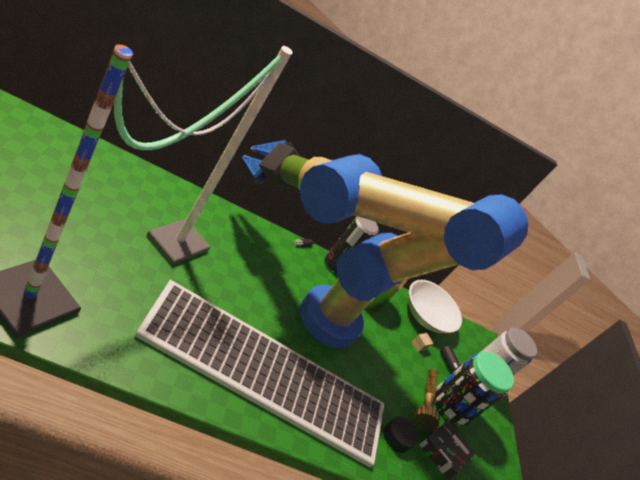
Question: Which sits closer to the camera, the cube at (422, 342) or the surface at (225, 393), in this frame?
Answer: The surface at (225, 393).

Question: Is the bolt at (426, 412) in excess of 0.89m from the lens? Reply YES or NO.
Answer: YES.

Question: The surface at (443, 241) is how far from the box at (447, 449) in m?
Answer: 0.386m.

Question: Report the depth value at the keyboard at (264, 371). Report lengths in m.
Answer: 1.057m.

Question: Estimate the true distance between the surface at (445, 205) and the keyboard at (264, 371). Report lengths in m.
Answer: 0.394m.

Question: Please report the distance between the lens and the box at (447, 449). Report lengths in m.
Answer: 1.132m.

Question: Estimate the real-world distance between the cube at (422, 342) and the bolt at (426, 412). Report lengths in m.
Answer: 0.189m.

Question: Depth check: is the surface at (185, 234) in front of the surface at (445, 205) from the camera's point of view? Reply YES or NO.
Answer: NO.

